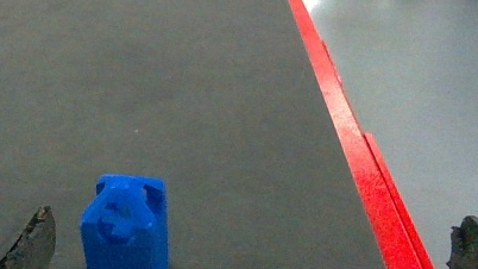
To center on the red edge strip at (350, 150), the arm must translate right.
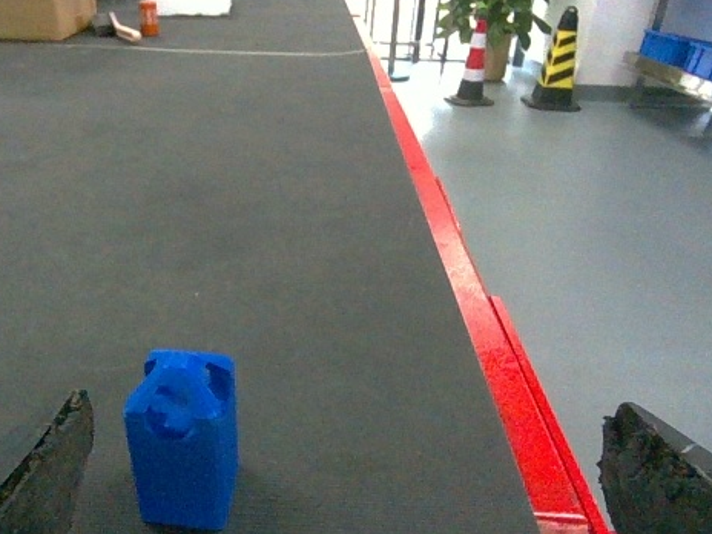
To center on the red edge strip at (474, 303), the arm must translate right.
